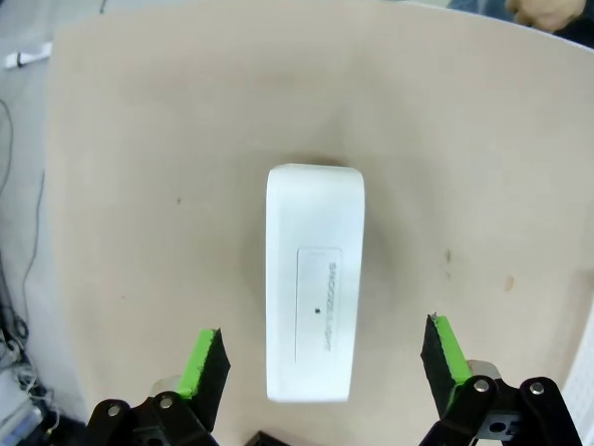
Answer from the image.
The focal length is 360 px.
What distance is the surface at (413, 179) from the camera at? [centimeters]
23.4

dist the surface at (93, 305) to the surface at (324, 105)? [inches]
9.7

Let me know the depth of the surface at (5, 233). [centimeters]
126.4

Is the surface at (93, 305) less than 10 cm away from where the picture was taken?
No.

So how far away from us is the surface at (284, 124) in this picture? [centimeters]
23.4

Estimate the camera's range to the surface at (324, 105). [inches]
9.0

